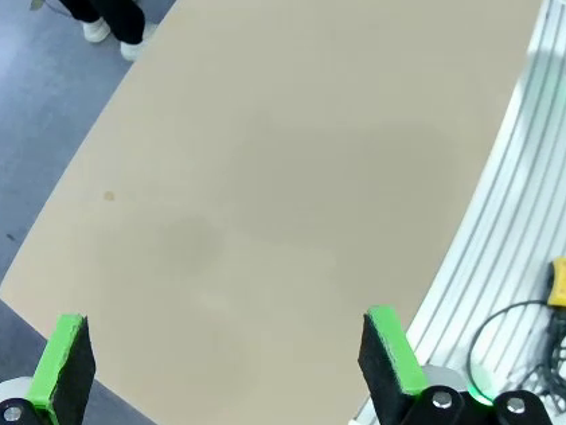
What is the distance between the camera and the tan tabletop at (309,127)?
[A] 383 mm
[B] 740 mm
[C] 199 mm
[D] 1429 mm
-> B
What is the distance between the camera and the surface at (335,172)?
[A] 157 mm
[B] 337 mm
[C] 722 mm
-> C
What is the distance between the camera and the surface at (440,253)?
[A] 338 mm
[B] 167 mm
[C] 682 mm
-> C
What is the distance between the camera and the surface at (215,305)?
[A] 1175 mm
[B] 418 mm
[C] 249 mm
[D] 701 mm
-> D
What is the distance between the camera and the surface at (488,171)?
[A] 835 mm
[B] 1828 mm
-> A
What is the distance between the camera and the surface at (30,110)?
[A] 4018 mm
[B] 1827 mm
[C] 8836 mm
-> B
